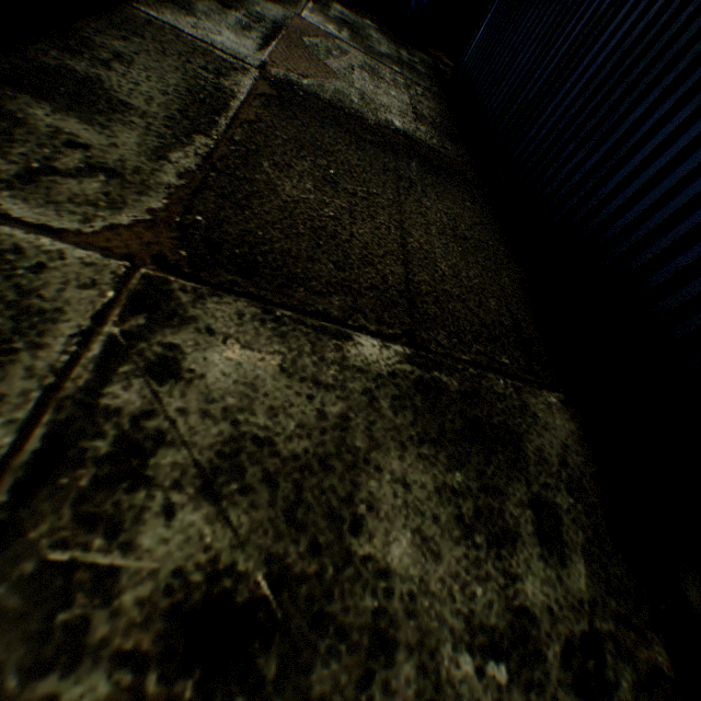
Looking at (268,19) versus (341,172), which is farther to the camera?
(268,19)

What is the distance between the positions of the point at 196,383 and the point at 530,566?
2410mm

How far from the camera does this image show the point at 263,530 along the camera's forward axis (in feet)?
5.84

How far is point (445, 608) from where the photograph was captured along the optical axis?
191cm

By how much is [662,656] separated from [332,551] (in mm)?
2350

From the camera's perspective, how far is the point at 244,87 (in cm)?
470

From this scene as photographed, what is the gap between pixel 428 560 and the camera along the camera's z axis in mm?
2029

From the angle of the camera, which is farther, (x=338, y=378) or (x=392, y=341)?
(x=392, y=341)

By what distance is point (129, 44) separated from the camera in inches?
162

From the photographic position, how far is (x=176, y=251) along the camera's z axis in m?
2.60

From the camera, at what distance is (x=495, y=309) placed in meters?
3.97

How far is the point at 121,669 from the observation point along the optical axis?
4.35 feet

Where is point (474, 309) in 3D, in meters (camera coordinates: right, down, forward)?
(1.35, -0.44, 3.80)

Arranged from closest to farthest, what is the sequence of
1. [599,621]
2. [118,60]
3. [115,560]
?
[115,560] < [599,621] < [118,60]

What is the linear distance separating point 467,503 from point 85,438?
2250mm

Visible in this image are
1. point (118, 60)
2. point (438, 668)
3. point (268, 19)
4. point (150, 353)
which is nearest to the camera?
point (438, 668)

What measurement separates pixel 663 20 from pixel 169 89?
5674 mm

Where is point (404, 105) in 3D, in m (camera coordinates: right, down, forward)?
(1.12, -5.07, 7.26)

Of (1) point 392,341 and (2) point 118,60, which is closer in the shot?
(1) point 392,341

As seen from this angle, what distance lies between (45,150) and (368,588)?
3749mm

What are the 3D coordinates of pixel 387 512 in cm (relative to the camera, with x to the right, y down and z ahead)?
(22, 97, 210)

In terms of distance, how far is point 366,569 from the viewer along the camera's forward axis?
6.14 ft

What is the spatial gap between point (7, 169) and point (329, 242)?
2396mm
